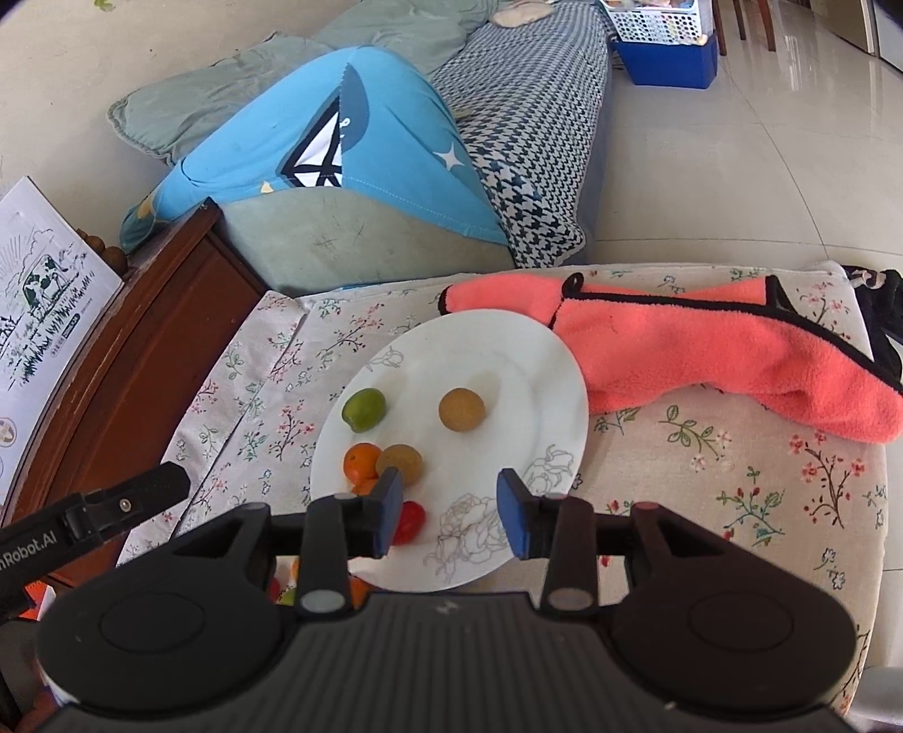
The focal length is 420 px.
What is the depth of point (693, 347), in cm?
19.4
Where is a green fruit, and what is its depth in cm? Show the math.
Location: (365, 408)
Edge pixels: (347, 424), (382, 394)
Size in the image = √((382 − 347)² + (424 − 394)²) = 46 px
Actual size ≈ 3.4 cm
Distance from the camera = focal length × actual size / size in the image = 420 × 3.4 / 46 = 31.0 cm
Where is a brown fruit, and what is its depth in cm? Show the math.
Location: (462, 410)
Edge pixels: (445, 394), (477, 426)
Size in the image = √((477 − 445)² + (426 − 394)²) = 45 px
Actual size ≈ 2.9 cm
Distance from the camera = focal length × actual size / size in the image = 420 × 2.9 / 45 = 27.1 cm
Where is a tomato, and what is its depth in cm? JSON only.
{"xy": [415, 512], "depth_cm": 23.9}
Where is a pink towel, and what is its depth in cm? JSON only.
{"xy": [738, 337], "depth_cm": 18.0}
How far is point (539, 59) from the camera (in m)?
0.674
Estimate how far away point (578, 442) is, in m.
0.217
